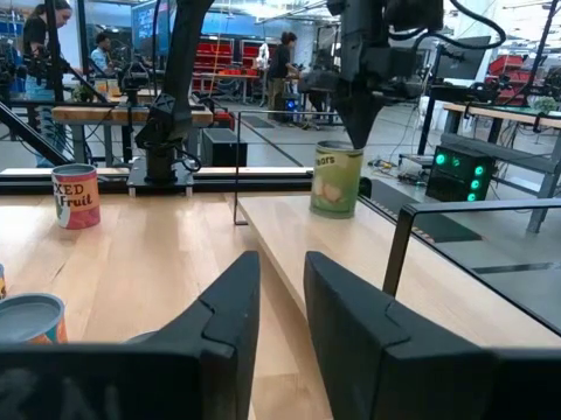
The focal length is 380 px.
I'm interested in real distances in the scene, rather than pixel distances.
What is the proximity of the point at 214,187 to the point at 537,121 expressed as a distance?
2.90m

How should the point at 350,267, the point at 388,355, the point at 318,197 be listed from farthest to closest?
the point at 318,197, the point at 350,267, the point at 388,355

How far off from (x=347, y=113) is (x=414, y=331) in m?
0.51

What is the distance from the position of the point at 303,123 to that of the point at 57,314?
4.16m

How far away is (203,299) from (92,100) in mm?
2253

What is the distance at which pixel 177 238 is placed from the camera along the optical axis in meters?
0.54

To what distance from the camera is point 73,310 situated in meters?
0.37

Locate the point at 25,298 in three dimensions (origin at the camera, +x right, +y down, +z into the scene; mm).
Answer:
(-209, 72, 289)

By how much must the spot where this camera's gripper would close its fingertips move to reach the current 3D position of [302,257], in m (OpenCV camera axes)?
(0.022, 0.034, 0.316)

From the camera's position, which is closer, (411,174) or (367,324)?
(367,324)

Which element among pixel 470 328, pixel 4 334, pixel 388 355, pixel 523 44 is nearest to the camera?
pixel 388 355

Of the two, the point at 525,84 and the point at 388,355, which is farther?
the point at 525,84

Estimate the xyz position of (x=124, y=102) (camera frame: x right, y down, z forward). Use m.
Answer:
(-0.835, -0.578, 1.944)

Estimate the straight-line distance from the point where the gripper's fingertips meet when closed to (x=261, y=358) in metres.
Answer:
0.25

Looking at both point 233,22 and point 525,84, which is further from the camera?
point 233,22

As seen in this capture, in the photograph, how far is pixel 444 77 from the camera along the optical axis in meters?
4.16

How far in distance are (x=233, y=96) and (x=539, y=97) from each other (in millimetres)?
2845

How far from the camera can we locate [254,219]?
1.689 ft

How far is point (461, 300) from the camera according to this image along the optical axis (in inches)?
14.57

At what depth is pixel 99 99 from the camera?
6.313 ft

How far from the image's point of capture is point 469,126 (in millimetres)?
3952

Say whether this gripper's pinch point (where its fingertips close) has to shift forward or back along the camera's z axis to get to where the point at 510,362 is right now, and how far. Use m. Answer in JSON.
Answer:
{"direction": "back", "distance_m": 0.071}

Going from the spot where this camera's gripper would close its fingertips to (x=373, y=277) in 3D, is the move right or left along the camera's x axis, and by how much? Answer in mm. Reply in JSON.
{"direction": "right", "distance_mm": 94}

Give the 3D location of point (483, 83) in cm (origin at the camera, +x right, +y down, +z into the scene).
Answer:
(190.9, -120.2, 373.2)

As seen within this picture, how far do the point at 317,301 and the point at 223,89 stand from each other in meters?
4.31

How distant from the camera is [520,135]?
3.66 metres

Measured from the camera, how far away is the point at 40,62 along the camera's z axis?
2045mm
